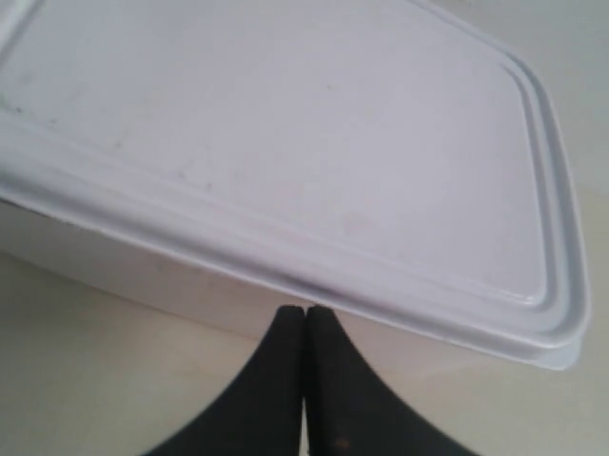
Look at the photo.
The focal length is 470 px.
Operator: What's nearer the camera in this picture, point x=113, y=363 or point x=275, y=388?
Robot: point x=275, y=388
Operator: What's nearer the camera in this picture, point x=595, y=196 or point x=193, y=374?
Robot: point x=193, y=374
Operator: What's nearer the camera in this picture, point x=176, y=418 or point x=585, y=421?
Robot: point x=176, y=418
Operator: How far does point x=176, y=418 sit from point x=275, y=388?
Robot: 3.0 inches
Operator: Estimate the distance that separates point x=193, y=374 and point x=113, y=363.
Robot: 0.9 inches
